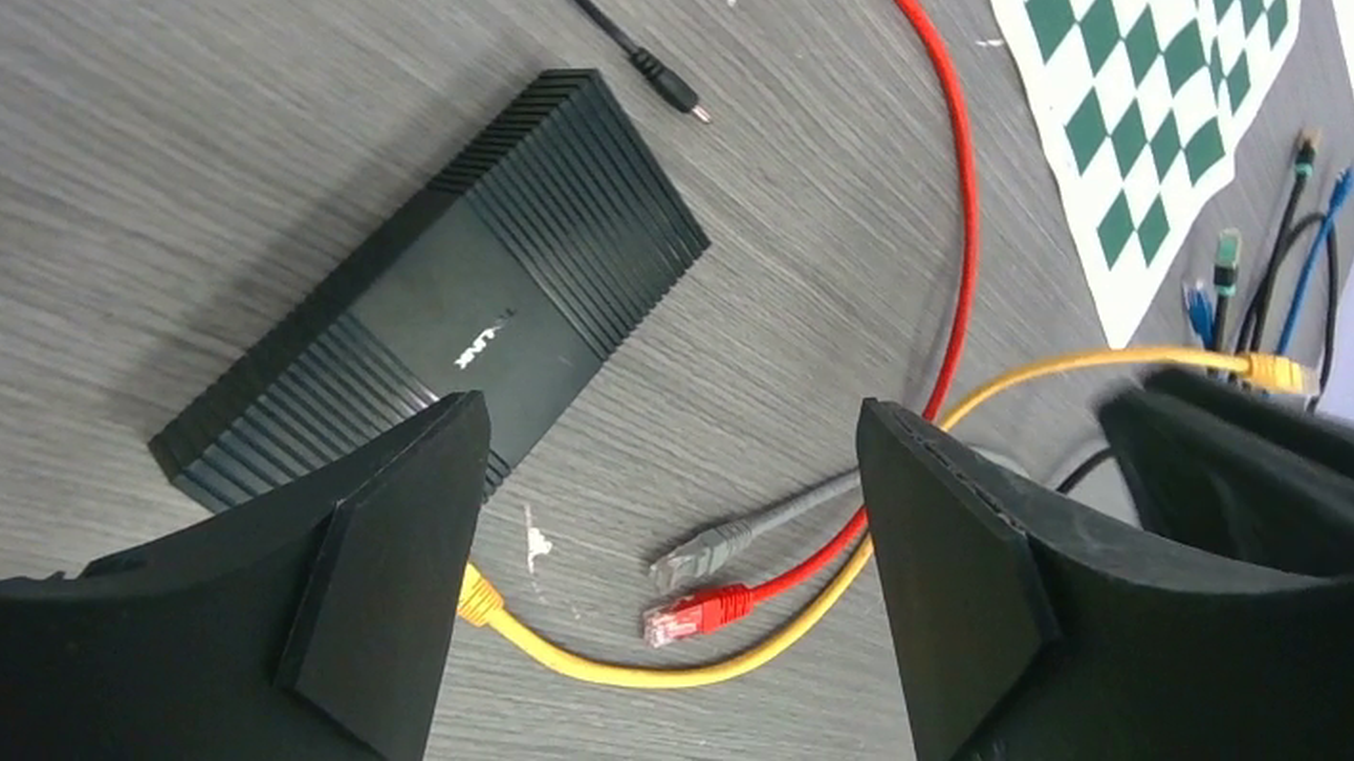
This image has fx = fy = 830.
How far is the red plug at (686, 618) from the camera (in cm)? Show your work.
Real size ≈ 4.3 cm
Opposite edges: (645, 632), (750, 597)
Size in the image = √((750 - 645)² + (632 - 597)²) = 111 px
Distance from the camera = focal length · real size / size in the image = 830 · 4.3 / 111 = 32.2 cm
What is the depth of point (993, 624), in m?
0.085
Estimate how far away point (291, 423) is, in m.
0.183
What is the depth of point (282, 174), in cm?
19.8
